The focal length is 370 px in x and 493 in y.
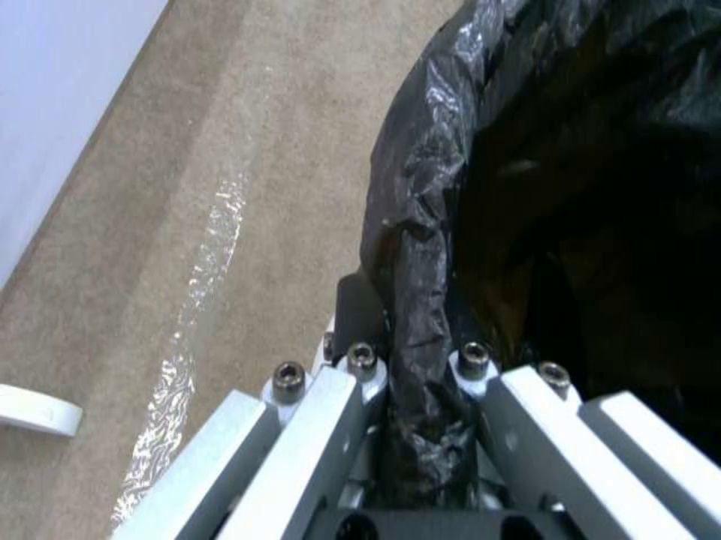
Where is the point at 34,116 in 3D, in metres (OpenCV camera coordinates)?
(-0.420, -0.147, 0.467)

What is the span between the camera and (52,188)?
51.6 cm

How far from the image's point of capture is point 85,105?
55.0cm

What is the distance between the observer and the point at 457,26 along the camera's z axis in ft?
0.41

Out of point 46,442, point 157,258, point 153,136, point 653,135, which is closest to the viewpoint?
point 653,135

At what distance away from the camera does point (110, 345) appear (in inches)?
18.92

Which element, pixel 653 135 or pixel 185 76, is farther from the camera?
pixel 185 76

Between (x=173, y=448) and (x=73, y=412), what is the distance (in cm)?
11.9

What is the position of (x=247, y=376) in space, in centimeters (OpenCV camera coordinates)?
(-15.4, 10.9, 49.8)

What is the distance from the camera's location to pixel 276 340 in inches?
20.60

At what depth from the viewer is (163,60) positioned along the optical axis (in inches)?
26.76

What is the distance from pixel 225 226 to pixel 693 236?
1.800ft

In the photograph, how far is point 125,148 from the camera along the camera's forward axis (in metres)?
0.59

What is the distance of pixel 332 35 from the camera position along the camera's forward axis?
79.5cm

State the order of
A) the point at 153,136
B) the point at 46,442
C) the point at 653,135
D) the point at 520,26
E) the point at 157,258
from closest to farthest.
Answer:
the point at 520,26, the point at 653,135, the point at 46,442, the point at 157,258, the point at 153,136

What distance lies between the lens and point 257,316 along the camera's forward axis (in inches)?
20.93

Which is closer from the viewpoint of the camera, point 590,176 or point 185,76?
point 590,176

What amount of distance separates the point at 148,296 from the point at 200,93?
0.31m

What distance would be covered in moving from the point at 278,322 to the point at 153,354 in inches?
6.52

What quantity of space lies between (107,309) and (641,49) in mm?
587

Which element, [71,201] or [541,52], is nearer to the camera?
[541,52]

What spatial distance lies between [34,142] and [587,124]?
2.027 ft

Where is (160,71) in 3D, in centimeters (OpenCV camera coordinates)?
(-36.7, -27.2, 66.7)
